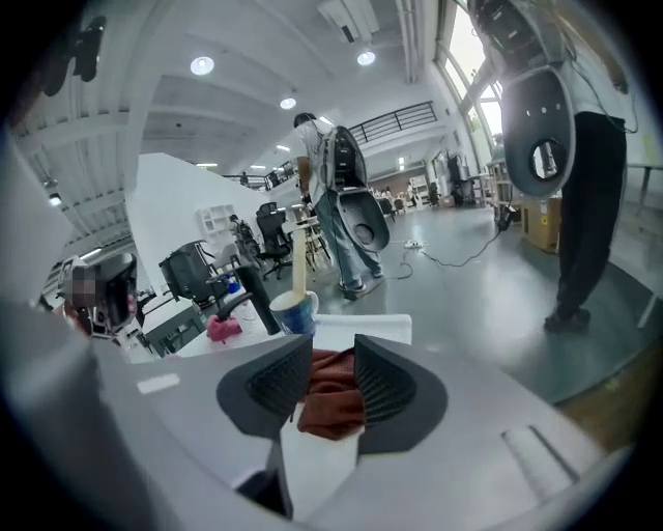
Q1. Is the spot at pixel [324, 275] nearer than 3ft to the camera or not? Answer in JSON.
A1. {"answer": false}

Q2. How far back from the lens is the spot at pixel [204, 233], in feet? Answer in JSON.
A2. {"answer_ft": 10.0}

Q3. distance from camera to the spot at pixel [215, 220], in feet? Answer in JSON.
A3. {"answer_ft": 10.8}

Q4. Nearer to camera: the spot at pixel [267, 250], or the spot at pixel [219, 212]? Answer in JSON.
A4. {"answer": "spot at pixel [267, 250]"}

